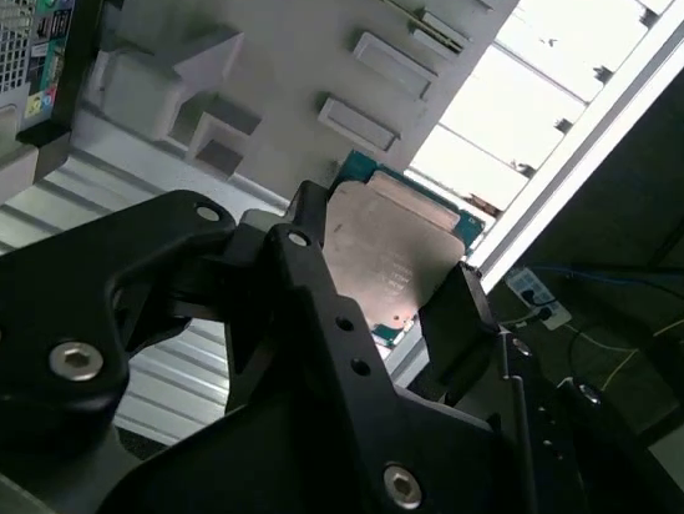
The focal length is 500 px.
How much distance separates the camera from the grey fixture plate at (305, 46)? Answer in cm.
32.8
Work out how far the cpu at (394, 252) is from the camera's viewpoint. Answer in cm.
14.9
Which sits in front relative to the camera, the point at (518, 265) or the point at (274, 80)?
point at (274, 80)
From where this photo was taken, how far away is the point at (623, 18)? Answer in cm.
31.3
Camera-to-point at (315, 374) range? Answer in cm.
7.8
What's the range from the camera to the point at (335, 318)? Answer in cm.
8.8
Judge whether the point at (555, 412) lies more than 4.7 cm away from the camera. True or false?
true
